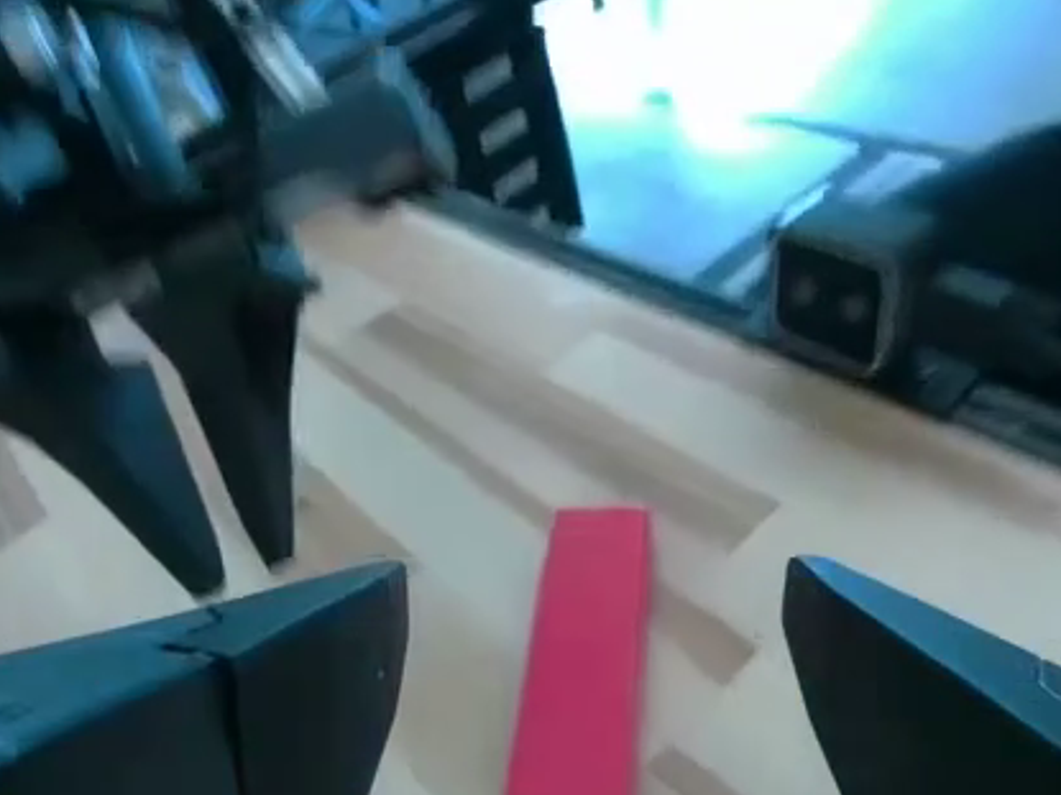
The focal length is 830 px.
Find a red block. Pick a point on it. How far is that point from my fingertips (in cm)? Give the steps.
Where the fingertips would meet: at (594, 598), depth ≈ 11.0 cm
Red block: at (573, 760), depth ≈ 19.7 cm
Ahead = object depth - fingertip depth = 19.7 - 11.0 = 8.7 cm
Right of the fingertips ≈ 0.3 cm
Down from the fingertips ≈ 5.4 cm
Total distance = √(ahead² + right² + down²) = √(8.7² + 0.3² + 5.4²) = 10.2 cm
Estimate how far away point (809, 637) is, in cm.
9.8
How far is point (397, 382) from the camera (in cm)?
34.9
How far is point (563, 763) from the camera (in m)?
0.20
